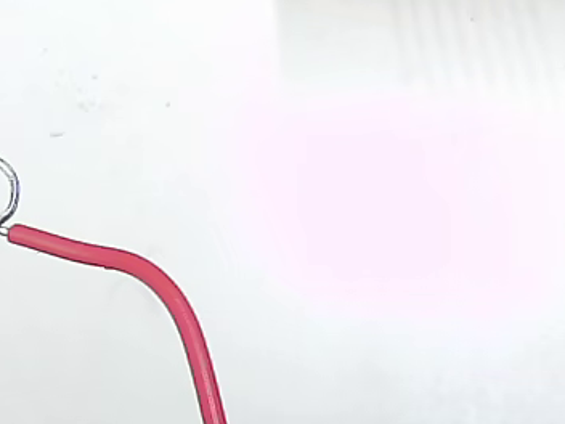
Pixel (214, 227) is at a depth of 26.0 cm.
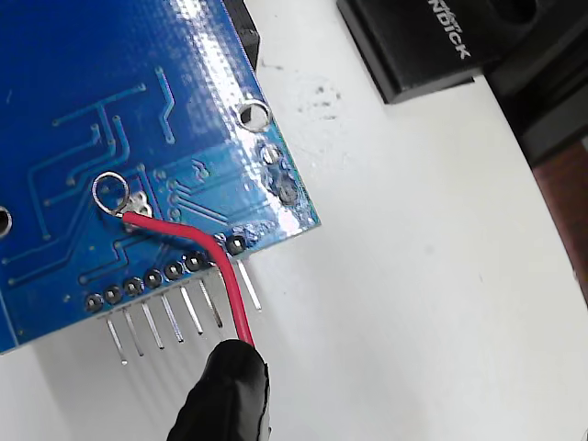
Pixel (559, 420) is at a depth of 22.9 cm.
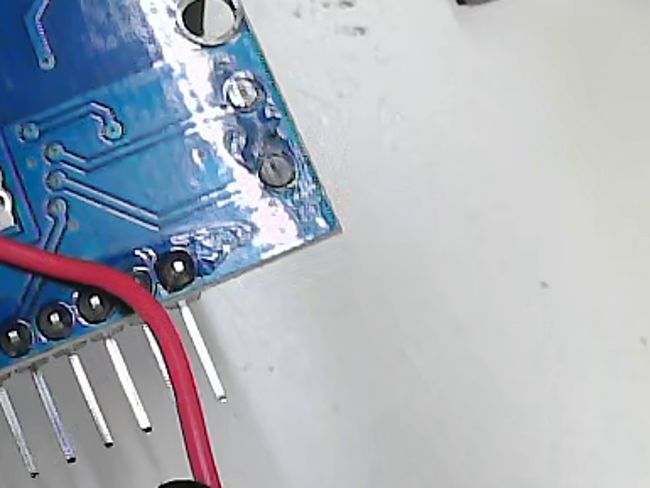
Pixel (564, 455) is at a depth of 22.0 cm.
